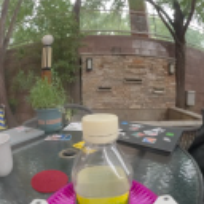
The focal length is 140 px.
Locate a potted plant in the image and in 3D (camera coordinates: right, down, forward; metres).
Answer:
[48,99], at (-0.255, -0.018, 0.636)

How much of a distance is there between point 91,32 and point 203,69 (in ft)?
11.97

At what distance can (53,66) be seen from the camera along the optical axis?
105.35 inches

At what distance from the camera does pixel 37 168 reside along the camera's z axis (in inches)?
12.10

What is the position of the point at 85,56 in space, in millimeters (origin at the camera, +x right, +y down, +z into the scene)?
(-410, -1140, 3322)

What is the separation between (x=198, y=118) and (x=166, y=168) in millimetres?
2564

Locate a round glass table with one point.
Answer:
(163, 181)

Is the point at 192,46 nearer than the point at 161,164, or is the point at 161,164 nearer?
the point at 161,164

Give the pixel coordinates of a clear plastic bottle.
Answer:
(102, 185)

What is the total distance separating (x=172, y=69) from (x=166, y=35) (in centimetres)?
104.6

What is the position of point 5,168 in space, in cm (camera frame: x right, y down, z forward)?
(-23.6, 14.8, 24.7)

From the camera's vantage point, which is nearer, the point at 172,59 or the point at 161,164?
the point at 161,164

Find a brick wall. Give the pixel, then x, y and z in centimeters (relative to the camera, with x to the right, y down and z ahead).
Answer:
(131, 74), at (73.6, -72.1, 343.2)

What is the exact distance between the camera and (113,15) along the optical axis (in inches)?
129.06

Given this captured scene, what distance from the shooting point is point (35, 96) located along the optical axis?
24.99 inches

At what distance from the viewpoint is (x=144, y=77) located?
11.341 feet

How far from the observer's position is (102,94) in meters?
3.45

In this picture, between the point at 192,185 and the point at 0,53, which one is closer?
the point at 192,185

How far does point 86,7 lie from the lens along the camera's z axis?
3200mm

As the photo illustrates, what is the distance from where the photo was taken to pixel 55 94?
65.4 centimetres

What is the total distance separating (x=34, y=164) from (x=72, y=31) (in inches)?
117.78
